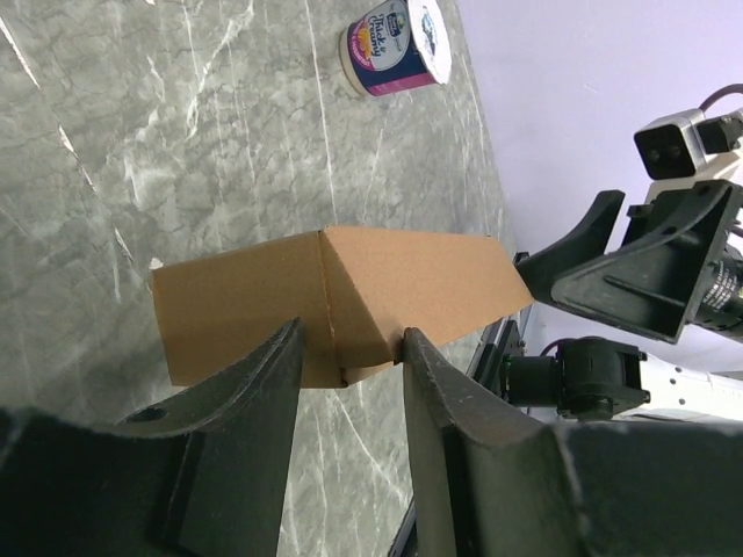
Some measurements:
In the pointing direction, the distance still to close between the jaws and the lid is 0.273 metres.
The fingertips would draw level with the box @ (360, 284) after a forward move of 0.011 metres.
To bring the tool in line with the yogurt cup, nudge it right.
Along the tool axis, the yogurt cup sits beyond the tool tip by 0.240 metres.
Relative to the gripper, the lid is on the right.
